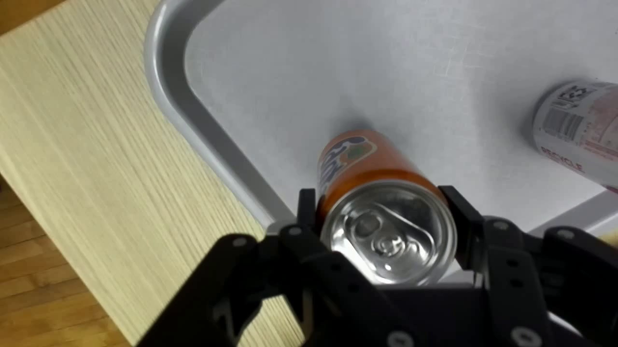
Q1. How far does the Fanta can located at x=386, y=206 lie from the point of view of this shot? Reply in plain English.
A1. From the lens, the Fanta can located at x=386, y=206 is about 5.5 inches away.

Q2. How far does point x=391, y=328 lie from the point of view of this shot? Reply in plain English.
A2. From the lens, point x=391, y=328 is about 2.8 inches away.

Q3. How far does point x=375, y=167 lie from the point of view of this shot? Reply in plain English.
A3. From the lens, point x=375, y=167 is about 5.8 inches away.

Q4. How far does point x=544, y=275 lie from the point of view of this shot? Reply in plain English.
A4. From the lens, point x=544, y=275 is about 4.7 inches away.

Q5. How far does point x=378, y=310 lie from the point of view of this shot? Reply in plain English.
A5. From the lens, point x=378, y=310 is about 3.0 inches away.

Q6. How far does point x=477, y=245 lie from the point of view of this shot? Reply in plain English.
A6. From the lens, point x=477, y=245 is about 5.0 inches away.

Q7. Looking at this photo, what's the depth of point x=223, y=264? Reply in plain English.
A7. Relative to the camera, point x=223, y=264 sits at a depth of 4.1 inches.

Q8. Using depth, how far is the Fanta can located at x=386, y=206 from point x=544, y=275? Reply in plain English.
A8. The distance of the Fanta can located at x=386, y=206 from point x=544, y=275 is about 2.2 inches.

